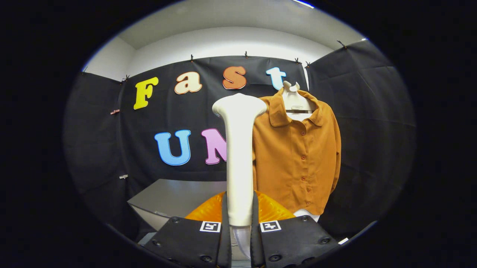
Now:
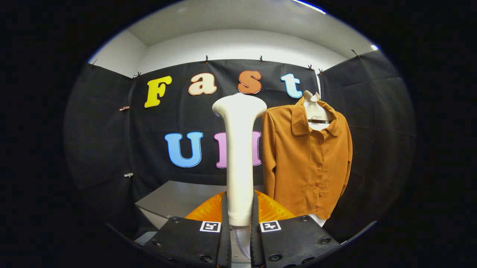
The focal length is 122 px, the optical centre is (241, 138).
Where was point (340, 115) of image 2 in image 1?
[325, 104]
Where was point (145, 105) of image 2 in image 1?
[134, 107]
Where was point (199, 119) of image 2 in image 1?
[186, 117]
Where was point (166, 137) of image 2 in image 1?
[155, 136]
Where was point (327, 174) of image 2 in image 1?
[314, 166]
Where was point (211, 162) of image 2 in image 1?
[200, 158]
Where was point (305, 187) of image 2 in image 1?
[290, 181]
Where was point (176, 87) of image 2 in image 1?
[163, 87]
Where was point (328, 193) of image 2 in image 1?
[317, 187]
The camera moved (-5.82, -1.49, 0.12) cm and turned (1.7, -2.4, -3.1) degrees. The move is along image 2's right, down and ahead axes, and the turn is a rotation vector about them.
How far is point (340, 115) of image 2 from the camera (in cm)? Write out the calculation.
Match in image 1: (325, 104)
Lens distortion: too large to triangulate
Depth ≈ 40.5 cm
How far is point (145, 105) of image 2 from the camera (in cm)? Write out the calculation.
Match in image 1: (134, 107)
Lens distortion: too large to triangulate
Depth ≈ 75.1 cm
